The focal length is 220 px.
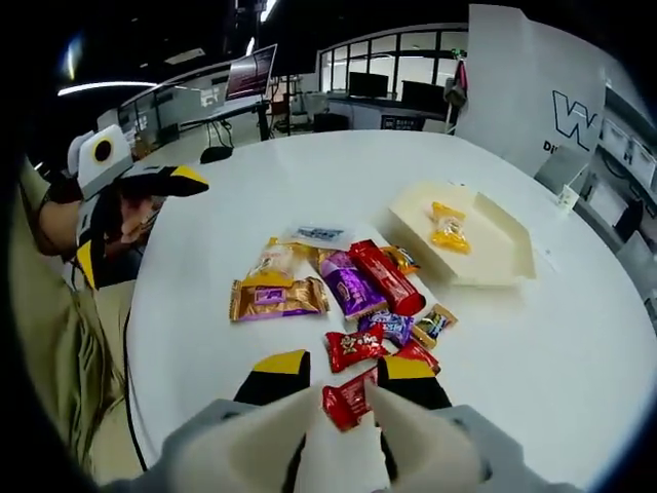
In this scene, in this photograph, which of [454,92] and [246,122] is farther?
[246,122]

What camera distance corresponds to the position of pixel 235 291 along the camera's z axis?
0.178 meters

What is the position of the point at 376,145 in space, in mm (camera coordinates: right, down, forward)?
(98, -310, 537)

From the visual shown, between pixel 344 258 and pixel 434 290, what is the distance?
0.094 meters

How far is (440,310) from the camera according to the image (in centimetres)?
17.5

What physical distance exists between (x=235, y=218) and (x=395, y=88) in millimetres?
4432

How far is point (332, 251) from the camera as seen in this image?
0.210 meters

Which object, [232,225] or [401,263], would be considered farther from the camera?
[232,225]

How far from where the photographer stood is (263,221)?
0.268 metres

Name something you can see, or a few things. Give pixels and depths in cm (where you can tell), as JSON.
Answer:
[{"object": "purple packet", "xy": [350, 286], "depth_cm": 17.8}, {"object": "gold packet", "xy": [276, 299], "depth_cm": 16.6}, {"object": "red-wrapped candy", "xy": [347, 401], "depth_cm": 11.9}, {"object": "yellow candy", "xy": [447, 228], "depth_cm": 23.4}, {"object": "cream tray", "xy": [488, 261], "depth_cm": 22.0}, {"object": "round white table", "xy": [575, 359]}]

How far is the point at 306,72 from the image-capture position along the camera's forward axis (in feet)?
5.780

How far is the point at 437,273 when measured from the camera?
200mm

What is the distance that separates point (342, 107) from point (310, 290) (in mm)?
2754

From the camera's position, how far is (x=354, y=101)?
2039mm

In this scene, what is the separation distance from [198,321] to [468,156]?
0.808m

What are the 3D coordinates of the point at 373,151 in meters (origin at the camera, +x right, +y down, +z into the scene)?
(0.081, -0.264, 0.491)

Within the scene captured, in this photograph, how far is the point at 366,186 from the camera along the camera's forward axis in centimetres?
34.4

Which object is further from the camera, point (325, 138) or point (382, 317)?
point (325, 138)
